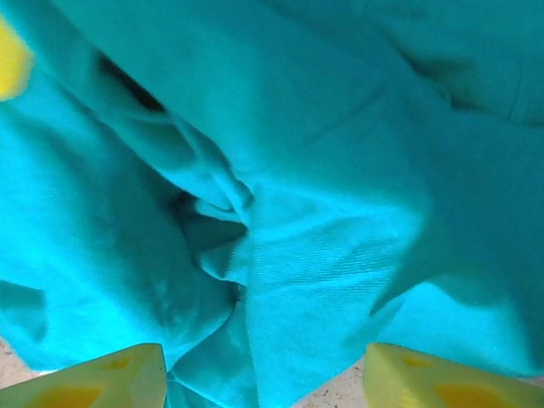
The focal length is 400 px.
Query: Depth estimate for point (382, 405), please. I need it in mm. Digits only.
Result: 82
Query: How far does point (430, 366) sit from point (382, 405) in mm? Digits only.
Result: 14
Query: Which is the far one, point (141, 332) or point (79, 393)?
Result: point (141, 332)
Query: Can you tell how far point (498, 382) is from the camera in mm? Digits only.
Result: 70
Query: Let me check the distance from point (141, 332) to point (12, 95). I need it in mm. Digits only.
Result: 89
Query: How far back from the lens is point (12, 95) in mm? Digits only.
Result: 76
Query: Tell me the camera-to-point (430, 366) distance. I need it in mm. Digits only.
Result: 76
